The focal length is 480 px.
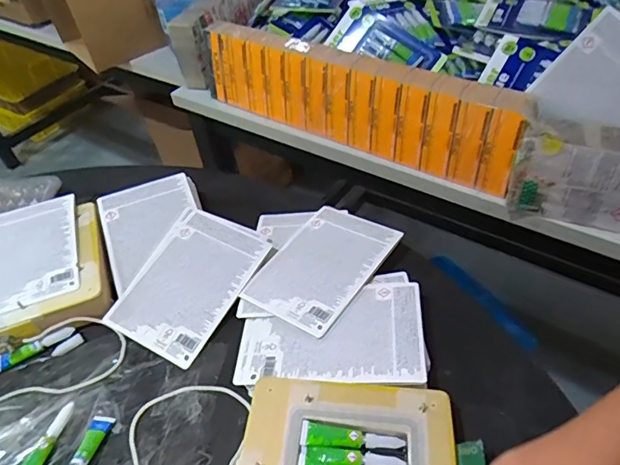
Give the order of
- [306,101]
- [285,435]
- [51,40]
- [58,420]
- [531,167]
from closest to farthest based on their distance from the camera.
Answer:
[285,435] → [58,420] → [531,167] → [306,101] → [51,40]

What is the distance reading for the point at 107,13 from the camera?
0.909m

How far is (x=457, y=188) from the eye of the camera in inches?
24.45

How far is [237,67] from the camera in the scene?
76.0cm

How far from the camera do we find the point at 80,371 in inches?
19.02

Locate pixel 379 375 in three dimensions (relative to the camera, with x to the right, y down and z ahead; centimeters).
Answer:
(6.1, 12.7, 42.3)

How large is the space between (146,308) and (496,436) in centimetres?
36.5

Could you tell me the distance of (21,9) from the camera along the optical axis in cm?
111.4

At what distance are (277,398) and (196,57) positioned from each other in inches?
24.70

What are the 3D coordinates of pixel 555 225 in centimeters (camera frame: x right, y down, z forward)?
(28.9, -0.8, 56.3)

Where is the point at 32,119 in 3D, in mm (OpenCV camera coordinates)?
(-1274, -518, 2187)

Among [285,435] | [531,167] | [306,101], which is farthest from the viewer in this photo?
[306,101]

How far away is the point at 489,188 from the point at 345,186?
25.8 cm

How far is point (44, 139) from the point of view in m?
2.202

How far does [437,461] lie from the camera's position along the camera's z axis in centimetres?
36.7

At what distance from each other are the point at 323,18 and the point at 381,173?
318mm

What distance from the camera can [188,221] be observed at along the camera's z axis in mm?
581

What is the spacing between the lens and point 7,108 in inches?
84.66

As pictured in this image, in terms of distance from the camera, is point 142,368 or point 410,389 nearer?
point 410,389

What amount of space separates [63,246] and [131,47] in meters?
0.581

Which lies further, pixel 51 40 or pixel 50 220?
pixel 51 40

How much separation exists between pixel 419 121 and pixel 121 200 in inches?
15.57

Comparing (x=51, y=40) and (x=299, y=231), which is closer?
(x=299, y=231)
